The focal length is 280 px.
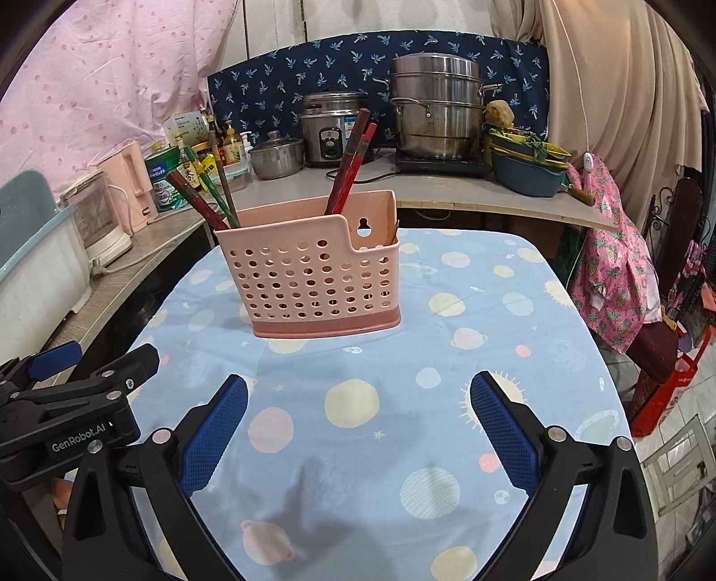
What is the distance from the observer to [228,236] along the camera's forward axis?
9.74 inches

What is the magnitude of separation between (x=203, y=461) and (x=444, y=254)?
44.1 cm

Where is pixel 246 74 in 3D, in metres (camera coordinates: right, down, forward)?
(-0.485, -0.968, 0.817)

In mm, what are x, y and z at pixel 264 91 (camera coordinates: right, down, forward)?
(-409, -893, 882)

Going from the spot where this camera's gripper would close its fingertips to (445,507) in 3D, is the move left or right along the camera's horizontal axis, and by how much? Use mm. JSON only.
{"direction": "right", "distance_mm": 67}

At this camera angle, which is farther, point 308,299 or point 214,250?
point 214,250

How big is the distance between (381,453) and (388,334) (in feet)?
0.462

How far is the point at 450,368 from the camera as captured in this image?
0.894 feet

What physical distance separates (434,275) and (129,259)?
603mm

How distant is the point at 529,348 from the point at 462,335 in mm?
85

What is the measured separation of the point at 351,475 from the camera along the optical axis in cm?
19.9

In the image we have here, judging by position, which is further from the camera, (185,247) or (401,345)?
(185,247)

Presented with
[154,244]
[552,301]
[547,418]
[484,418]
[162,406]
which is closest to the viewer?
[484,418]

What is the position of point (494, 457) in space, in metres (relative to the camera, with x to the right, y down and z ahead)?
(0.117, 0.137, 0.192)

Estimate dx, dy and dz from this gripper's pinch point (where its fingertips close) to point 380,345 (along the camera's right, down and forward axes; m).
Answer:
(0.021, 0.014, 0.178)

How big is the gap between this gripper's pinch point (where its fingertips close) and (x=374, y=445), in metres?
0.128

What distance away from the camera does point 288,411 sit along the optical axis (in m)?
0.251

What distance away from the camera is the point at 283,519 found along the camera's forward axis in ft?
0.551

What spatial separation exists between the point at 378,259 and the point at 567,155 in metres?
0.659

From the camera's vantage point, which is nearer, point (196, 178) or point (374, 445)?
point (374, 445)

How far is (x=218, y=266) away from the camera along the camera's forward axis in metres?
0.484

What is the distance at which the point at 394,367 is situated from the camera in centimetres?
28.2

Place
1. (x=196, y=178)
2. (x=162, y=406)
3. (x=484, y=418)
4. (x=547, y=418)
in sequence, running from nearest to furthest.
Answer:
1. (x=484, y=418)
2. (x=547, y=418)
3. (x=162, y=406)
4. (x=196, y=178)

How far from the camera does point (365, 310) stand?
312 mm

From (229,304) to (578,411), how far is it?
0.478 m

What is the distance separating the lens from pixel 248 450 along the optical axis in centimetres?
21.9

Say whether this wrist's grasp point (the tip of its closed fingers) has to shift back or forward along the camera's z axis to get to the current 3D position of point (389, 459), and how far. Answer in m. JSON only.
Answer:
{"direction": "forward", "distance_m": 0.079}
